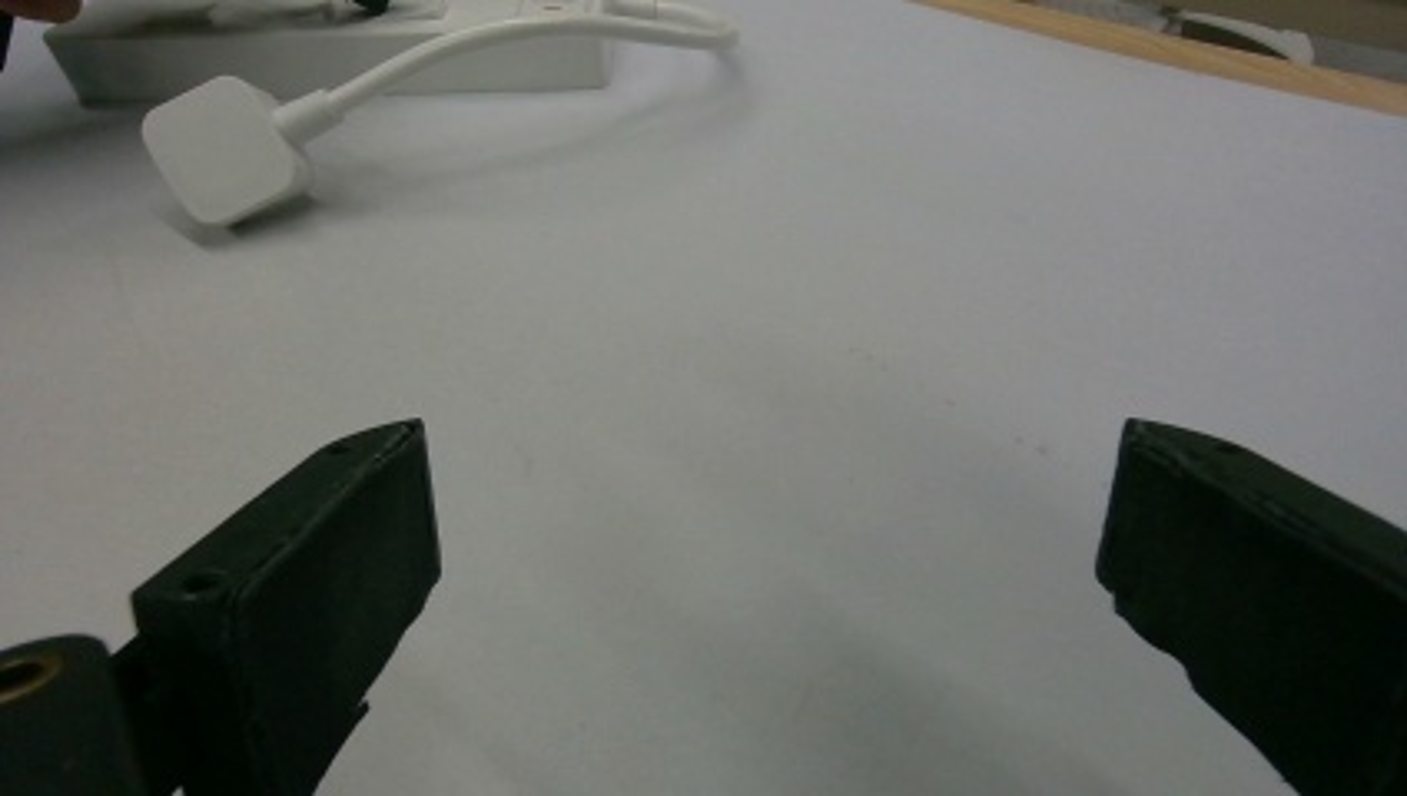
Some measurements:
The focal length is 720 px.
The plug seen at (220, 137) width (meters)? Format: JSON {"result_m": 0.054}
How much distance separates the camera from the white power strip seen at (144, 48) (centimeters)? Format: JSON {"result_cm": 27.4}
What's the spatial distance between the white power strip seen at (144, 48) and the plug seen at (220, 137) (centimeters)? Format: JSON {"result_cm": 10.9}
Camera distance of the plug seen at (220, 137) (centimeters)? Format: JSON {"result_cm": 21.3}
